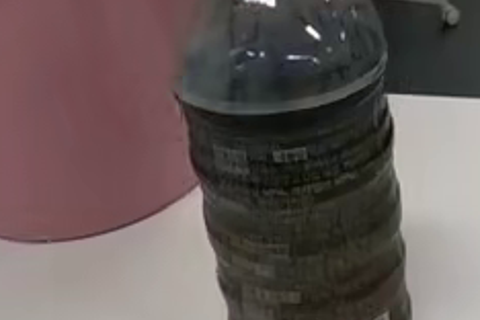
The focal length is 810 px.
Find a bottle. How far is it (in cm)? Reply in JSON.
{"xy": [282, 97], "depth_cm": 22.8}
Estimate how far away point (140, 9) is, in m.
0.362
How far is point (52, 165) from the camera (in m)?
0.370
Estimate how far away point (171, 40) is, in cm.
38.2
